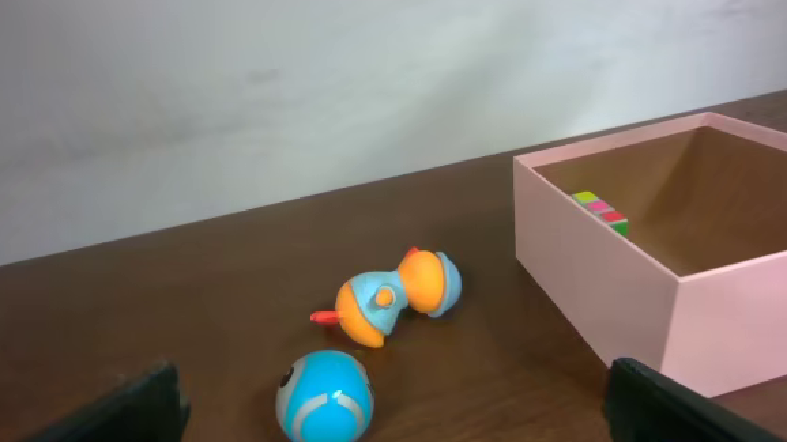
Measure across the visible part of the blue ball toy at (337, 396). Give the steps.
Actual size: about 5.5 cm
Endpoints: (278, 417), (370, 386)
Size in the image = sqrt((370 - 278)^2 + (417 - 386)^2) = 97 px
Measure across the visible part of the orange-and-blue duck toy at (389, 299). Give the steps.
Actual size: about 10.0 cm
Endpoints: (340, 325), (454, 266)
Size in the image = sqrt((454 - 340)^2 + (325 - 266)^2) = 128 px
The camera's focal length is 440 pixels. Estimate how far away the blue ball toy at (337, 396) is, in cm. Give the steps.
Distance from the camera = focal length * actual size / size in the image = 440 * 5.5 / 97 = 24.9 cm
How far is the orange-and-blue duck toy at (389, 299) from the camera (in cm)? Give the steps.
Distance from the camera = focal length * actual size / size in the image = 440 * 10.0 / 128 = 34.4 cm
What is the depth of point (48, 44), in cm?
48.5
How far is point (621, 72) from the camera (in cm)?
62.9
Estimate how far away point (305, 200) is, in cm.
61.5
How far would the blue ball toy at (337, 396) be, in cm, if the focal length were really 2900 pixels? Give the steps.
Distance from the camera = focal length * actual size / size in the image = 2900 * 5.5 / 97 = 164.4 cm
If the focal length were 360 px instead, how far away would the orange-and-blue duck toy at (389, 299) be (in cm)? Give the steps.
Distance from the camera = focal length * actual size / size in the image = 360 * 10.0 / 128 = 28.1 cm
